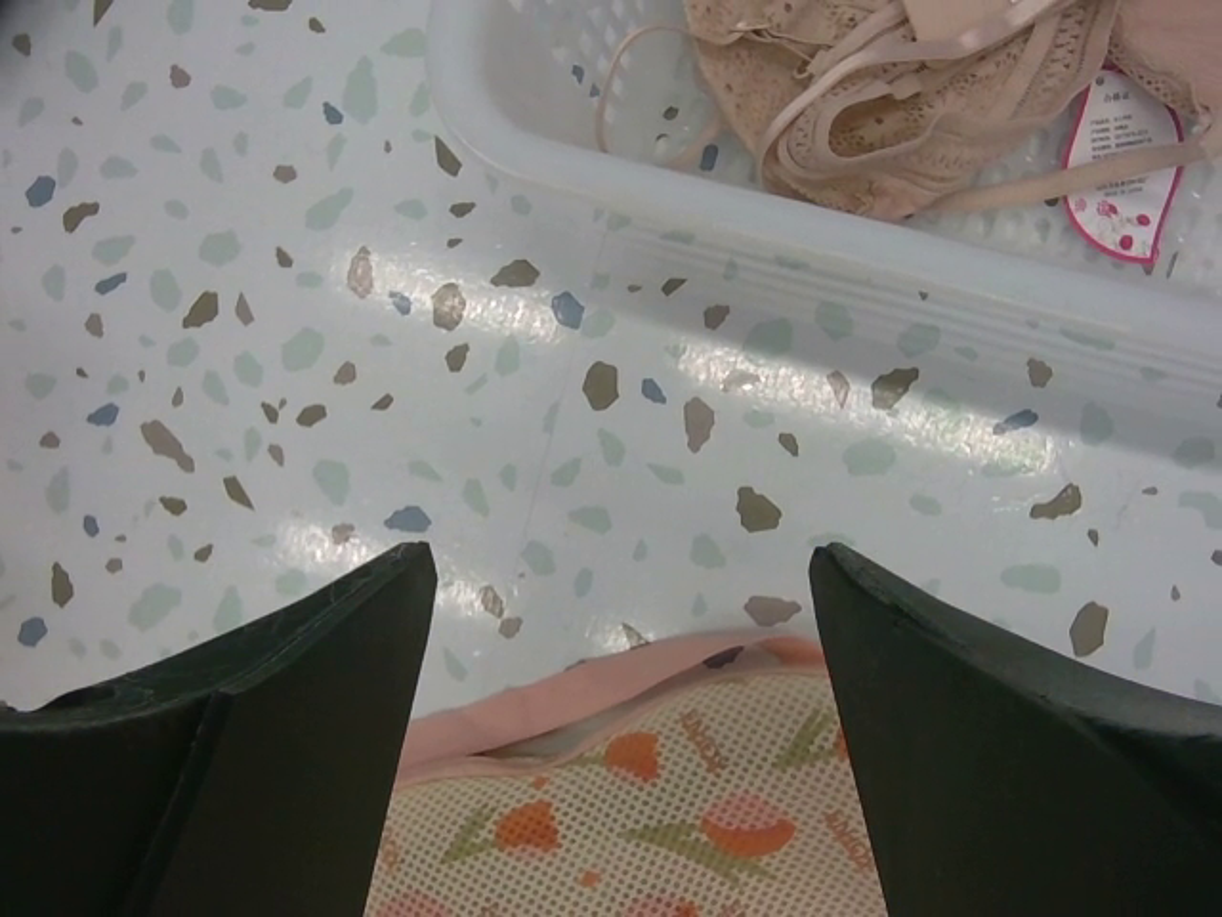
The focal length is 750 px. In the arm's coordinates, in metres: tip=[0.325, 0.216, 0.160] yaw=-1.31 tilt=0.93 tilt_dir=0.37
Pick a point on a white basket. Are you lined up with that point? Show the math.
White basket: pixel (516, 65)
Spot straight below the gripper: (679, 533)
Gap right in the image: about -0.038 m
Gap up in the image: about 0.134 m
Image right, in the arm's axes = (cos(yaw), sin(yaw)) = (cos(-1.31), sin(-1.31)) = (0.258, -0.966)
Image up, in the arm's axes = (-sin(yaw), cos(yaw)) = (0.966, 0.258)
Move = gap right * image right + gap up * image up = -0.038 * (0.258, -0.966) + 0.134 * (0.966, 0.258) = (0.120, 0.071) m
Goal = tip + move = (0.325, 0.216) + (0.120, 0.071) = (0.445, 0.287) m
Distance to move = sqrt(0.120^2 + 0.071^2) = 0.139 m
Lined up (within 0.02 m)? 0.139 >= 0.02, so no
